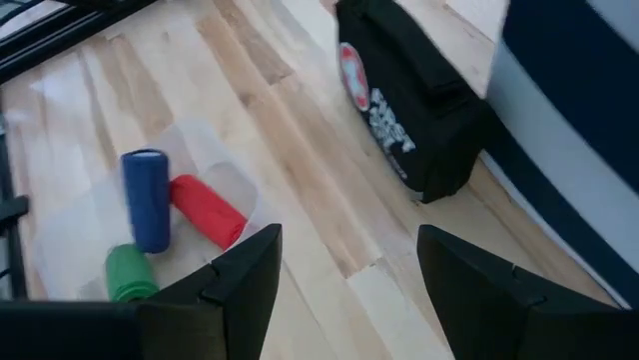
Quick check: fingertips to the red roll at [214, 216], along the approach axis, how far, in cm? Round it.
That'd be 19 centimeters.
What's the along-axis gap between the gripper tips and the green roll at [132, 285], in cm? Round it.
12 centimeters or so.
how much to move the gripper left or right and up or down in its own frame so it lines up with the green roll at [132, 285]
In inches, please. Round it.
Go 6 inches to the left and 5 inches down.
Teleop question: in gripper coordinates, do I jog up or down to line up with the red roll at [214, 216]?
To aim directly at the red roll at [214, 216], the end effector must shift, in its own frame, down.
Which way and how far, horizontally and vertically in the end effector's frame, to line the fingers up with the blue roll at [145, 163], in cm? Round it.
Aligning the claw with the blue roll at [145, 163] in the gripper's own frame takes 17 centimeters to the left and 3 centimeters down.
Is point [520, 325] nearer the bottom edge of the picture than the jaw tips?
Yes.
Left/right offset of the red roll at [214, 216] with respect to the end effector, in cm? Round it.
Best guess: 12 centimeters to the left.
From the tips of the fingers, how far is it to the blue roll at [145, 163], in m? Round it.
My estimate: 0.26 meters.
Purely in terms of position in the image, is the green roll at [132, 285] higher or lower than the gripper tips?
In the image, the green roll at [132, 285] appears lower than the gripper tips.
